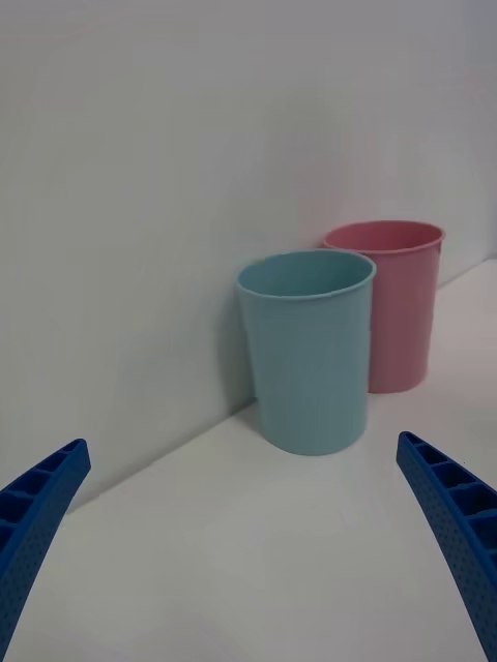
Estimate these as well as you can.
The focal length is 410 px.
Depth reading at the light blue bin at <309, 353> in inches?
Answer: 17.7
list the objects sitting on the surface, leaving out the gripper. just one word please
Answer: cups
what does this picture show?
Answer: a light blue cup-shaped container and a pink one stand next to each other on a white surface by a white wall, with two blue gripper fingers at the sides.
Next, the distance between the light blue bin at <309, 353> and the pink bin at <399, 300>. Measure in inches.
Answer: 7.0
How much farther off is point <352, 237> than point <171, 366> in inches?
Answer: 4.6
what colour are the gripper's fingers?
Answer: dark blue
